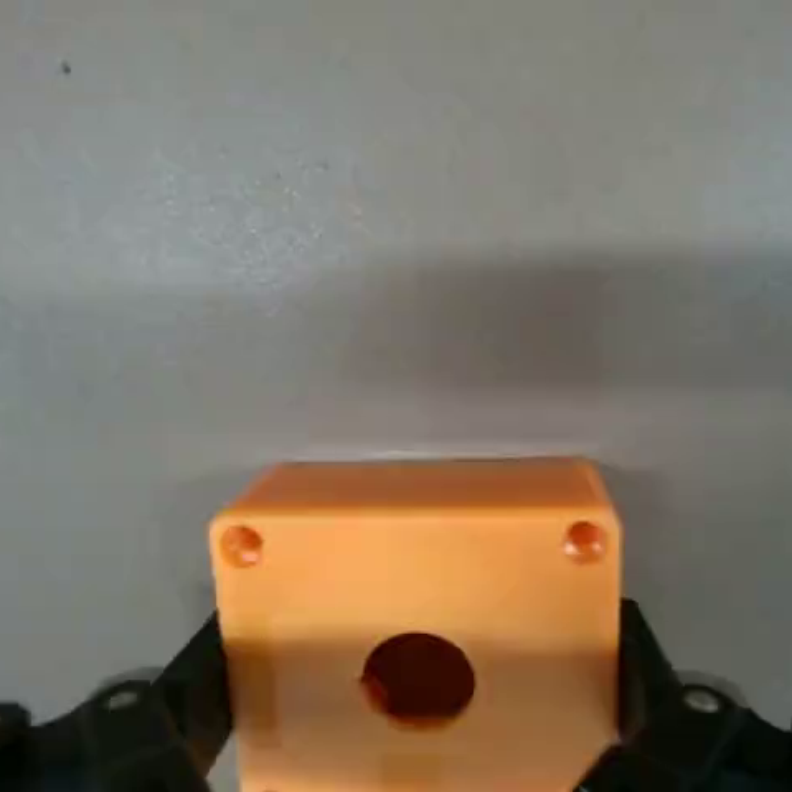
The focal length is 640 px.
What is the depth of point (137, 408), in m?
0.147
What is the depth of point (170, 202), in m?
0.138
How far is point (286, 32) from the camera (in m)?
0.130
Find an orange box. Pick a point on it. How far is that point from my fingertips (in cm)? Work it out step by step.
Where the fingertips would meet: pixel (435, 612), depth: about 15.6 cm
Orange box: pixel (418, 611), depth: about 11.8 cm
Ahead = object depth - fingertip depth = 11.8 - 15.6 = -3.8 cm
Right of the fingertips: about -0.1 cm
Down from the fingertips: about -1.3 cm
Distance = sqrt(ahead^2 + right^2 + down^2) = sqrt((-3.8)^2 + (-0.1)^2 + (-1.3)^2) = 4.0 cm
